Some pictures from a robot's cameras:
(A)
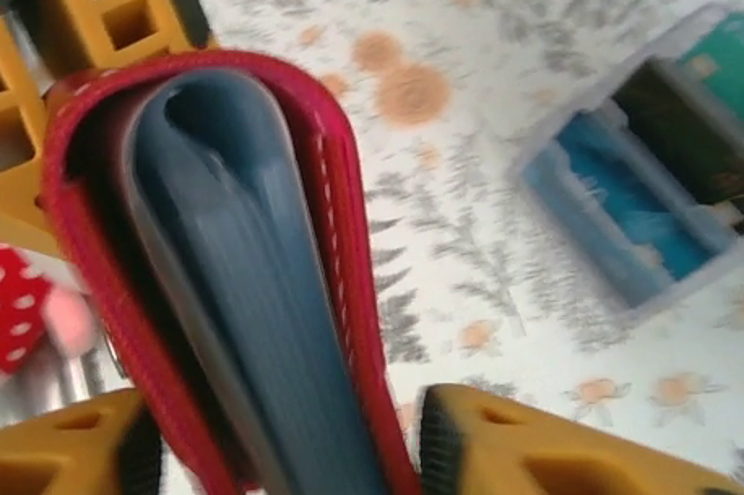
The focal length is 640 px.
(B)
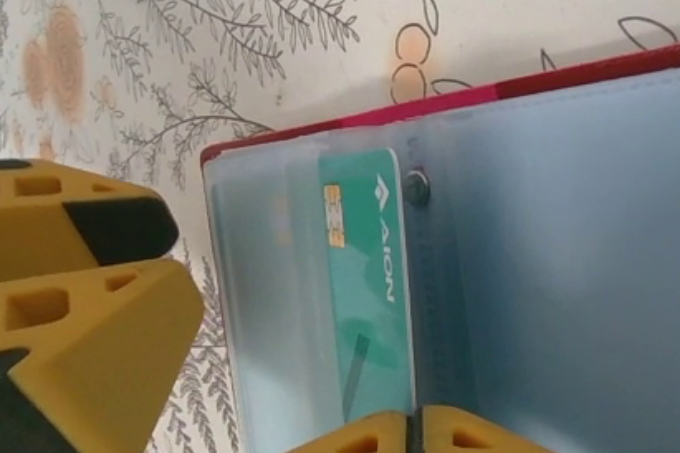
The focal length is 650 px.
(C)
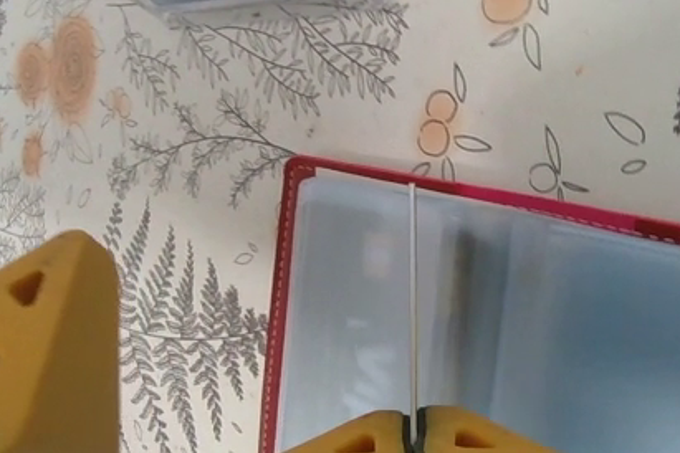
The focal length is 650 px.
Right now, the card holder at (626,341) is 5.3 centimetres from the gripper tips.
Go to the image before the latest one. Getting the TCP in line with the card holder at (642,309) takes 3.1 centimetres to the right and 2.0 centimetres up.
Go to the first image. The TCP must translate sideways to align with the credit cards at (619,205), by 16.3 centimetres to the right.
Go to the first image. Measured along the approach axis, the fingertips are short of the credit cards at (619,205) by 20.8 centimetres.
